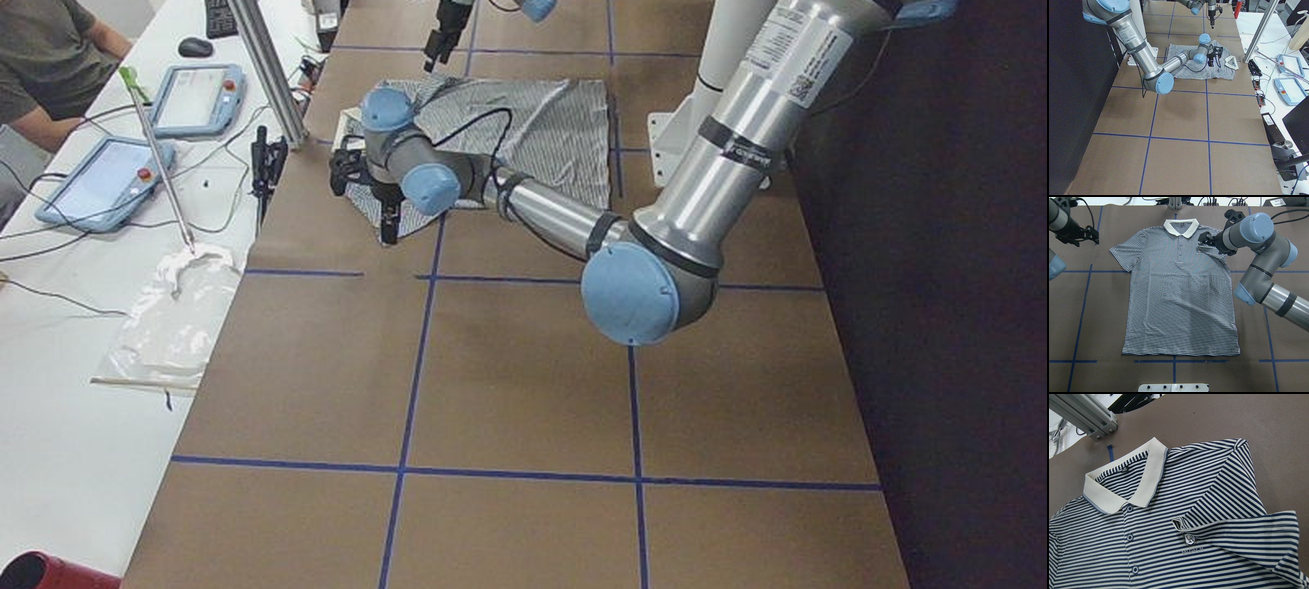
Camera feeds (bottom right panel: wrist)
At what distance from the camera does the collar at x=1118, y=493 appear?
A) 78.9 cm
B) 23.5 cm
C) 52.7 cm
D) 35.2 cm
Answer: D) 35.2 cm
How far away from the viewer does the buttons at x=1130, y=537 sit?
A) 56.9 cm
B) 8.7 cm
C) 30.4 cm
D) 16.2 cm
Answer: C) 30.4 cm
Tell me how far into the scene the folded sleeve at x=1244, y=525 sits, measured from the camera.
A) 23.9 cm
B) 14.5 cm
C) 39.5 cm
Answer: A) 23.9 cm
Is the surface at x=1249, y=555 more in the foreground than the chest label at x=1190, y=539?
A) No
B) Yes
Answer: B) Yes
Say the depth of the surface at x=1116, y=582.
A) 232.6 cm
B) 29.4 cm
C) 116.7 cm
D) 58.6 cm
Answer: B) 29.4 cm
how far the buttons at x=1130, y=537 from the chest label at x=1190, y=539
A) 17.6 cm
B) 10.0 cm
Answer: B) 10.0 cm
